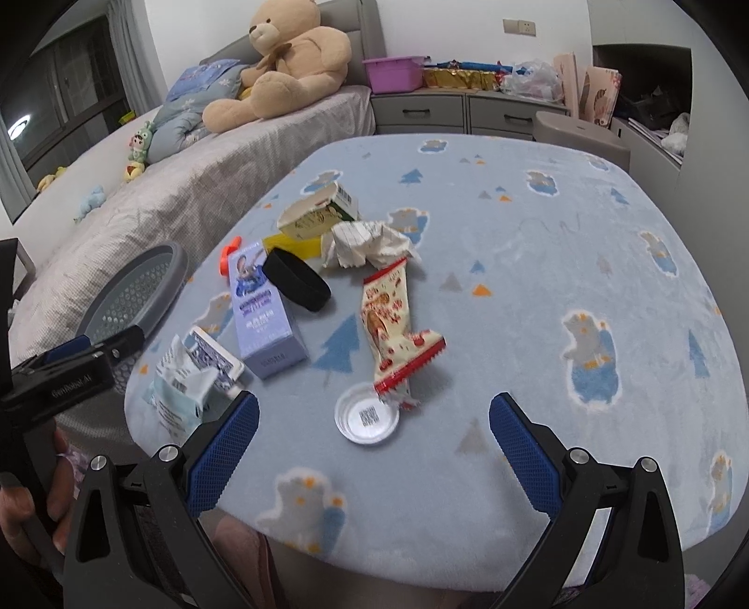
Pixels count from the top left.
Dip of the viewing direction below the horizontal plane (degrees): 48
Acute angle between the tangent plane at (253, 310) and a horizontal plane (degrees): 2
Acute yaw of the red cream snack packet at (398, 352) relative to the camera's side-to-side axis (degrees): 80
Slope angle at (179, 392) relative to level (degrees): 17
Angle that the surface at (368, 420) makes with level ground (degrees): 3
